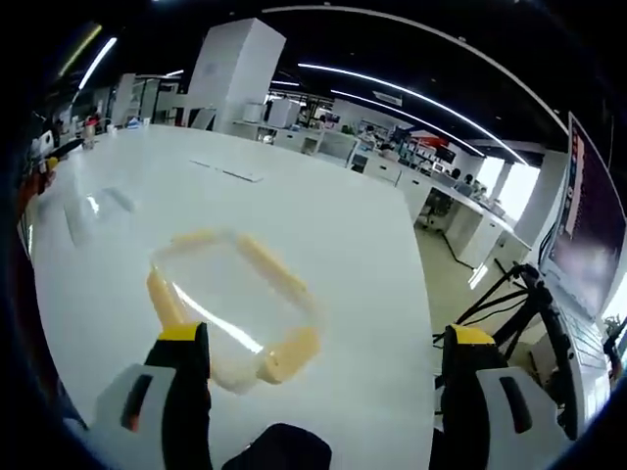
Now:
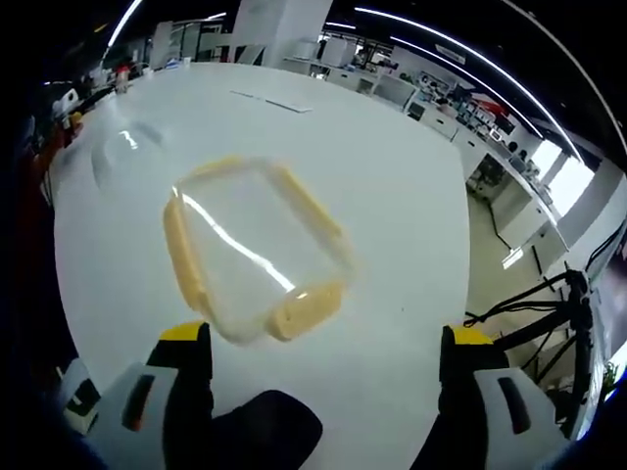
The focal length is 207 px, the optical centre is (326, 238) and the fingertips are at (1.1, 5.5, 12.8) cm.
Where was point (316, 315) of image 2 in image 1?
[300, 358]
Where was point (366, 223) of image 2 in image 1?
[326, 277]
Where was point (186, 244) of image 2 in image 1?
[176, 311]
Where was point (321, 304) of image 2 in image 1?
[302, 349]
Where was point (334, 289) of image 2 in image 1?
[311, 335]
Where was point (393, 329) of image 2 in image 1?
[370, 362]
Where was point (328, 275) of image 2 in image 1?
[302, 326]
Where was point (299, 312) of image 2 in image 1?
[284, 358]
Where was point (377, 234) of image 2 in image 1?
[337, 285]
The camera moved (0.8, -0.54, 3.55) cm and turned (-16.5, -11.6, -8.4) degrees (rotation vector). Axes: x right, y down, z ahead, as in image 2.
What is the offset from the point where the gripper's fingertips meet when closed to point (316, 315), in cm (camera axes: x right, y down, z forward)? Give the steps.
Same point in image 1: (300, 358)
Lens distortion: too large to triangulate
Depth ≈ 16.4 cm
Right of the camera ≈ -0.8 cm
Down from the camera ≈ 6.4 cm
From the fingertips = (right, down, depth) − fingertips = (-0.8, 6.4, 16.4) − (1.1, 5.5, 12.8) = (-1.9, 0.9, 3.6) cm
Would closing now pinch that exact spot? no
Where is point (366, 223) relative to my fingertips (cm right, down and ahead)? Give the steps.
Same point in image 1: (326, 277)
Lens distortion: small
With the camera's turn undone = (326, 277) rotated by (16.5, 11.6, 8.4) degrees = (367, 220)
Disparity in y = 220 − 223 = -3 px, too small to triangulate
Depth ≈ 25.5 cm
Right of the camera ≈ 5.1 cm
Down from the camera ≈ -1.9 cm
From the fingertips = (right, down, depth) − fingertips = (5.1, -1.9, 25.5) − (1.1, 5.5, 12.8) = (4.0, -7.4, 12.7) cm
Would closing now pinch that exact spot? no
